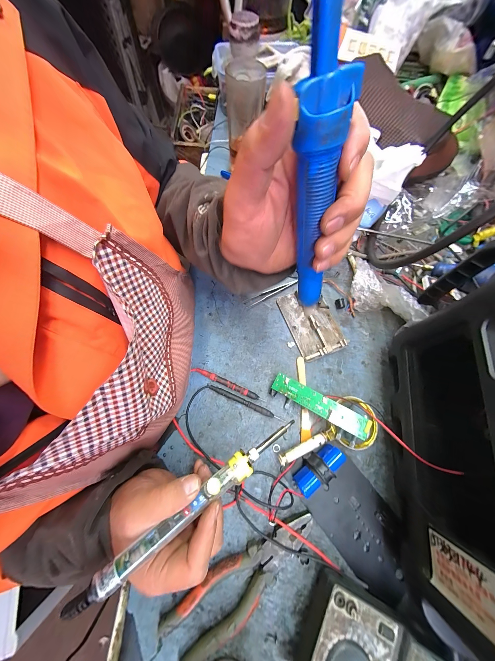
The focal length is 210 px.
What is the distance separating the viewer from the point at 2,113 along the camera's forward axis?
11.3 centimetres

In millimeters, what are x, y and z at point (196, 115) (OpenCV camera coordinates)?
(-169, -705, 693)

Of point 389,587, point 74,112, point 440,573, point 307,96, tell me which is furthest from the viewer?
point 389,587

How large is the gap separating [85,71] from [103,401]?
251 millimetres

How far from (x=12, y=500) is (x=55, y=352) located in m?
0.109

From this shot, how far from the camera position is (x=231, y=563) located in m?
0.246

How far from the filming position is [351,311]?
0.366m

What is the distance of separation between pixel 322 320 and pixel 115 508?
1.139ft

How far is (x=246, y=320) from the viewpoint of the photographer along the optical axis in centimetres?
35.4

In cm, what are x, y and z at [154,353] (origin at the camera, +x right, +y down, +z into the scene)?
(-9.5, 2.3, 21.5)

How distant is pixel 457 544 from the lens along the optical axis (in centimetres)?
19.0

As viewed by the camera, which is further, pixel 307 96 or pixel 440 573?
pixel 440 573

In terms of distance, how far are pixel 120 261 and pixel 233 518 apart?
1.053ft

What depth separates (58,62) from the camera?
152mm

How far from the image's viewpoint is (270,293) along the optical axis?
36.7cm

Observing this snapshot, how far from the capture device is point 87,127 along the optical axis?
162mm

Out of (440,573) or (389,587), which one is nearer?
(440,573)

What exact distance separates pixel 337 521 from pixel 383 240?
1.547ft

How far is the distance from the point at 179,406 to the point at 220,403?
65 mm

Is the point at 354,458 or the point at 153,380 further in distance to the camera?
the point at 354,458

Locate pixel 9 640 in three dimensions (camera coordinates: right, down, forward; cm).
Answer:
(-66.3, 86.5, 59.0)

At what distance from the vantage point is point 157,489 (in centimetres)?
19.2

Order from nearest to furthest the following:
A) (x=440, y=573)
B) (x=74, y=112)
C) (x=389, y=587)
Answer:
1. (x=74, y=112)
2. (x=440, y=573)
3. (x=389, y=587)
